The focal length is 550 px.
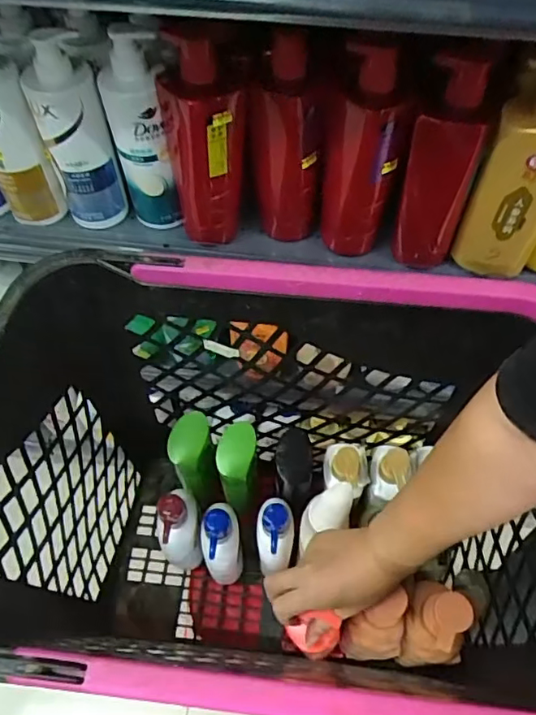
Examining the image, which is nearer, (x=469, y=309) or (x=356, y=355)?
(x=469, y=309)

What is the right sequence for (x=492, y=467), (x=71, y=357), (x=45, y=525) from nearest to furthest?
(x=492, y=467)
(x=45, y=525)
(x=71, y=357)

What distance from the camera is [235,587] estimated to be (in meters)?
0.802

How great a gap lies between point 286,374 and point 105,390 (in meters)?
0.246

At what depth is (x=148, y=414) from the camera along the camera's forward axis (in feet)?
2.526

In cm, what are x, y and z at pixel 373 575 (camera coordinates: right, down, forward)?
(9.9, 20.5, 51.6)

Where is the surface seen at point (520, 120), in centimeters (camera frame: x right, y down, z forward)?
(23.4, -21.9, 51.0)

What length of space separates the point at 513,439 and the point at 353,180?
1.122 ft

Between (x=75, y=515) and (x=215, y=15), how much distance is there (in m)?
0.551

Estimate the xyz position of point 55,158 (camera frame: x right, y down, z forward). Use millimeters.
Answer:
(-239, -224, 619)

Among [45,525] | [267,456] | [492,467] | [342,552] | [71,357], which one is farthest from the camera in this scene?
[267,456]

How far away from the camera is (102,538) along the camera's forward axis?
746 millimetres

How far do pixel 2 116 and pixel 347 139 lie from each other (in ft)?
1.192

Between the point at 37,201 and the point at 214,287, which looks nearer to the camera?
the point at 214,287

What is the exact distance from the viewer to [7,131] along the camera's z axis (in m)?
0.595

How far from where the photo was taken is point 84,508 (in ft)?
2.279

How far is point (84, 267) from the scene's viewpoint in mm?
541

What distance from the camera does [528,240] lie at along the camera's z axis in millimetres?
610

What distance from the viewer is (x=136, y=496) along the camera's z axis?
0.846 metres

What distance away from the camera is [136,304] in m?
0.583

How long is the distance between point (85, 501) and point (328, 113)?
21.26 inches

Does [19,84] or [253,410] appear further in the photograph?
[253,410]

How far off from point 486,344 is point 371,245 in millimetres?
185
